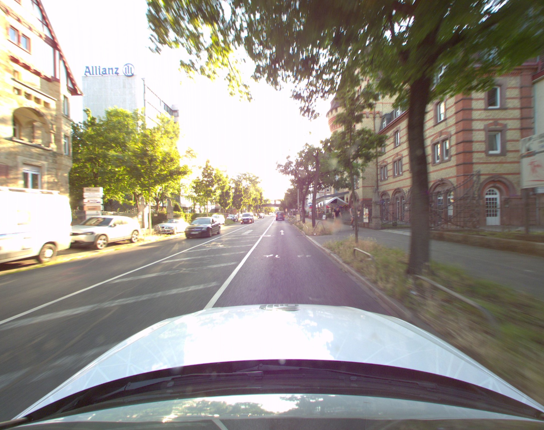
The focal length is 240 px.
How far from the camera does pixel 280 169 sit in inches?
1157

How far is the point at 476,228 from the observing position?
340 inches

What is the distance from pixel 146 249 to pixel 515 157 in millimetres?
23822

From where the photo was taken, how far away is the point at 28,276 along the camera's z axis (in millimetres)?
6467

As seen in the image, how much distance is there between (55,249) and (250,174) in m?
65.0

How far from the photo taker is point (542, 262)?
18.4 ft

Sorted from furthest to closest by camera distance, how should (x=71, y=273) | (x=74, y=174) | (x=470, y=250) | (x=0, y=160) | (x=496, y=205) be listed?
1. (x=74, y=174)
2. (x=496, y=205)
3. (x=0, y=160)
4. (x=470, y=250)
5. (x=71, y=273)

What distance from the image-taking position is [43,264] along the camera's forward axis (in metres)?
8.28

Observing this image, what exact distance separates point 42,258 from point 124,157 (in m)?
9.51

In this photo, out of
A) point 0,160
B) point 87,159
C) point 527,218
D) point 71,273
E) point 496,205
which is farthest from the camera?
point 87,159

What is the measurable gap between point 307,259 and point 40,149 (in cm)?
2118

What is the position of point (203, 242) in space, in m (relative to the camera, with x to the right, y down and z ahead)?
(-3.78, 1.49, 13.41)

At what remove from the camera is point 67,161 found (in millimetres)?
21859

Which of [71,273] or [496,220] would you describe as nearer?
[71,273]

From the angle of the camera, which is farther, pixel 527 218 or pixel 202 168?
pixel 202 168

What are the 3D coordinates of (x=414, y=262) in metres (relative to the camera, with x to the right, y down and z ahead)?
(2.88, 0.94, 4.86)

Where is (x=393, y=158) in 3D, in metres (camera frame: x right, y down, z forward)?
(13.53, -6.24, 26.66)

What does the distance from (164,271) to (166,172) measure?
14.6 metres

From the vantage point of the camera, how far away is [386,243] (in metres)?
10.1

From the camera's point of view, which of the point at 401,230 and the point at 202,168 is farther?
the point at 202,168

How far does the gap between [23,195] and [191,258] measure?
5.58 meters

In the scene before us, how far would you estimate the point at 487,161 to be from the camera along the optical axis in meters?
16.4

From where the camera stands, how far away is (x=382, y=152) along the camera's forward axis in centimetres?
1043
